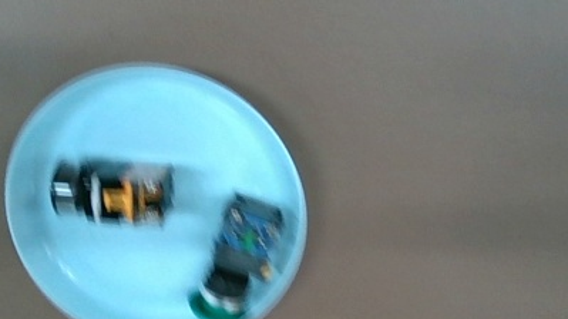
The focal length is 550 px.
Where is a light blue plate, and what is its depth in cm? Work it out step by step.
Pixel: (125, 278)
Edges: (47, 99), (263, 315)
Size in the image = sqrt((263 - 47)**2 + (315 - 99)**2) = 305 px
Physical size ~ 18.7 cm
Depth = focal length * physical size / size in the image = 550 * 18.7 / 305 = 33.7 cm
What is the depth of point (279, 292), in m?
0.35
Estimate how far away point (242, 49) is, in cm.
32.5
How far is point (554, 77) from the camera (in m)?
0.32
